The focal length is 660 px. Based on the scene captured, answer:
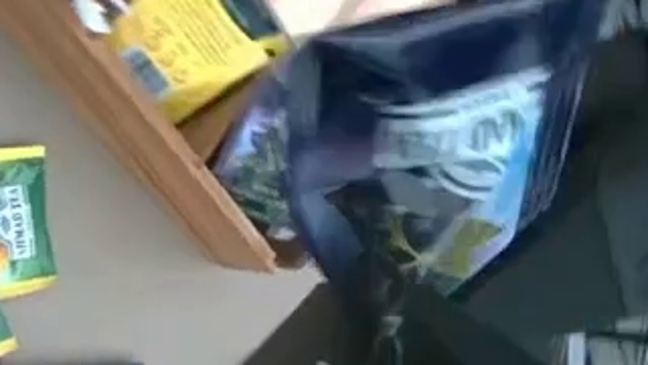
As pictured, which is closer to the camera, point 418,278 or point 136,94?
point 418,278

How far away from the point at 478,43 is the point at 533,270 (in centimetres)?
4.3

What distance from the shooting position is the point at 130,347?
341 mm

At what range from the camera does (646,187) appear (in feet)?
0.394

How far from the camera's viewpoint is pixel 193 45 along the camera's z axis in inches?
12.68

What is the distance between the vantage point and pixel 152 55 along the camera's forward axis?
31.7cm

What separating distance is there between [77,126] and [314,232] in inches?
9.68

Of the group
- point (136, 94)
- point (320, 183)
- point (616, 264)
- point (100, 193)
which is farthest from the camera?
point (100, 193)

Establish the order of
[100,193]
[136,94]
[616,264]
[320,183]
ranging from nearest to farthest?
[320,183], [616,264], [136,94], [100,193]

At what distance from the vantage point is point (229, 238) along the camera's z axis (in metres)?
0.357

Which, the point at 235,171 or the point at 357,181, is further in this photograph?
the point at 235,171

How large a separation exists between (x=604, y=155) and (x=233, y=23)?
23.6cm

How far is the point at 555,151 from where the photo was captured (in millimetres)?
119

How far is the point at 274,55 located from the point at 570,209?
0.248 meters

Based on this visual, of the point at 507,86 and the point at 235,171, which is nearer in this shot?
the point at 507,86

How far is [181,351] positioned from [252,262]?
65 mm

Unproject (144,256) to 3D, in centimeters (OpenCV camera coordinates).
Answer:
(-9.5, 4.0, 34.8)

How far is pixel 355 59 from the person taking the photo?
102mm

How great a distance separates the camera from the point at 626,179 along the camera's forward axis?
119mm

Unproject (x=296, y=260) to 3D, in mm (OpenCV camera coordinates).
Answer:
(-15, 43, 357)

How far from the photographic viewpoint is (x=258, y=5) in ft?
1.071

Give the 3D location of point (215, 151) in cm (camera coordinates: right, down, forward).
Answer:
(-5.7, -1.6, 34.7)

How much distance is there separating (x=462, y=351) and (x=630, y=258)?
0.199 ft
